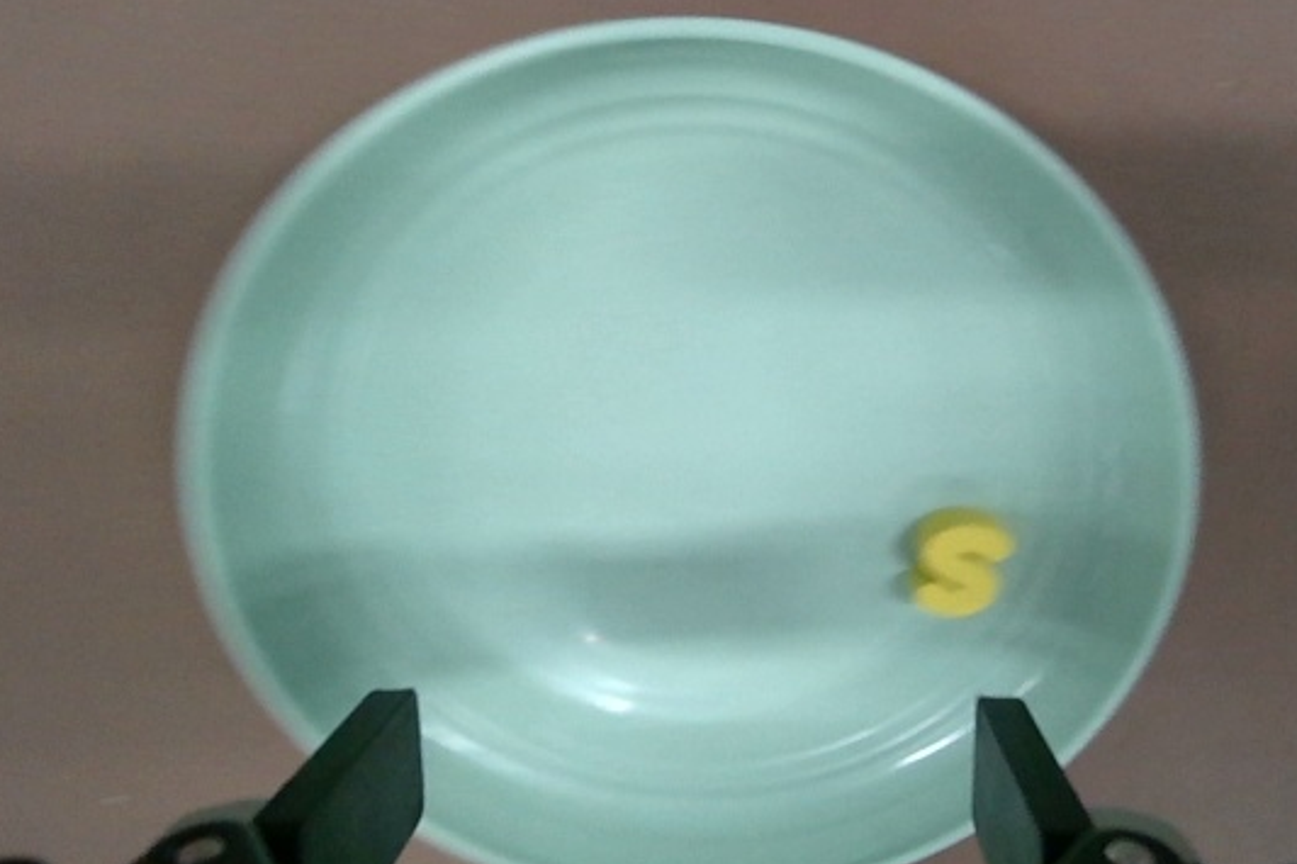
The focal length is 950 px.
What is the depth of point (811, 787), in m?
0.231
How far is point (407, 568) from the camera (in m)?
0.210
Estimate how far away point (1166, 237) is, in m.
0.193
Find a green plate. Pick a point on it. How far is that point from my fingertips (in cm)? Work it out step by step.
Where the fingertips would meet: pixel (705, 716), depth ≈ 16.4 cm
Green plate: pixel (597, 368), depth ≈ 19.6 cm
Forward = object depth - fingertip depth = 19.6 - 16.4 = 3.2 cm
Right of the fingertips ≈ -2.5 cm
Down from the fingertips ≈ -6.1 cm
Total distance = √(forward² + right² + down²) = √(3.2² + (-2.5)² + (-6.1)²) = 7.3 cm
